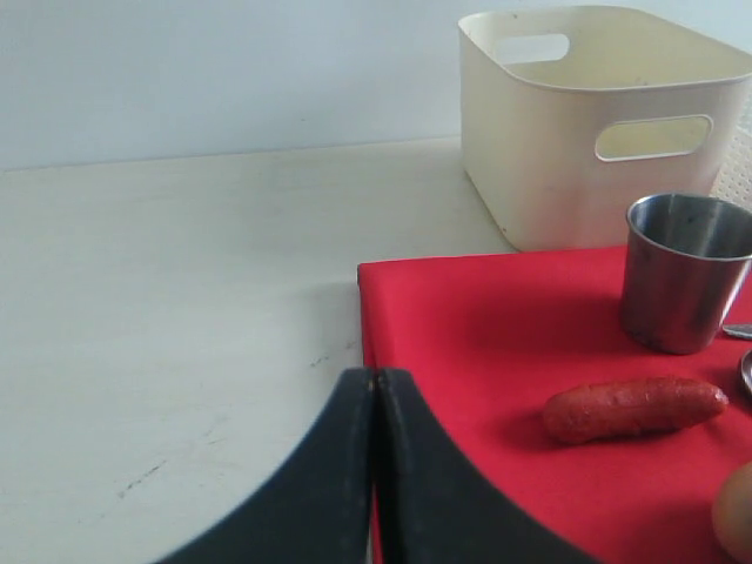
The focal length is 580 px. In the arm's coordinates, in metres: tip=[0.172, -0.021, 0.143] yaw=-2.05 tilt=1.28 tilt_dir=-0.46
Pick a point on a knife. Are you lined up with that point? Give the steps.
Knife: at (743, 329)
Spot straight below the gripper: below the image
Offset right in the image ≈ 0.232 m
Offset up in the image ≈ 0.202 m
Image right, in the arm's axes = (cos(yaw), sin(yaw)) = (cos(-2.05), sin(-2.05)) = (-0.461, -0.887)
Image up, in the arm's axes = (-sin(yaw), cos(yaw)) = (0.887, -0.461)
Move = offset right * image right + offset up * image up = 0.232 * (-0.461, -0.887) + 0.202 * (0.887, -0.461) = (0.072, -0.299) m
New position = tip + move = (0.172, -0.021) + (0.072, -0.299) = (0.244, -0.320) m
Distance to move = sqrt(0.072^2 + (-0.299)^2) = 0.308 m
Lined up (within 0.02 m)? 0.308 >= 0.02, so no
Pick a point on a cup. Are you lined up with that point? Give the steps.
Cup: at (690, 241)
Spot straight below the gripper: below the image
Offset right in the image ≈ 0.199 m
Offset up in the image ≈ 0.234 m
Image right, in the arm's axes = (cos(yaw), sin(yaw)) = (cos(-2.05), sin(-2.05)) = (-0.461, -0.887)
Image up, in the arm's axes = (-sin(yaw), cos(yaw)) = (0.887, -0.461)
Move = offset right * image right + offset up * image up = 0.199 * (-0.461, -0.887) + 0.234 * (0.887, -0.461) = (0.116, -0.284) m
New position = tip + move = (0.172, -0.021) + (0.116, -0.284) = (0.288, -0.305) m
Distance to move = sqrt(0.116^2 + (-0.284)^2) = 0.307 m
Lined up (within 0.02 m)? 0.307 >= 0.02, so no
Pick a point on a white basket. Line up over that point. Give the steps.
White basket: at (609, 123)
Spot straight below the gripper: below the image
Offset right in the image ≈ 0.161 m
Offset up in the image ≈ 0.309 m
Image right, in the arm's axes = (cos(yaw), sin(yaw)) = (cos(-2.05), sin(-2.05)) = (-0.461, -0.887)
Image up, in the arm's axes = (-sin(yaw), cos(yaw)) = (0.887, -0.461)
Move = offset right * image right + offset up * image up = 0.161 * (-0.461, -0.887) + 0.309 * (0.887, -0.461) = (0.200, -0.285) m
New position = tip + move = (0.172, -0.021) + (0.200, -0.285) = (0.372, -0.306) m
Distance to move = sqrt(0.200^2 + (-0.285)^2) = 0.348 m
Lined up before moving (within 0.02 m)? 0.348 >= 0.02, so no
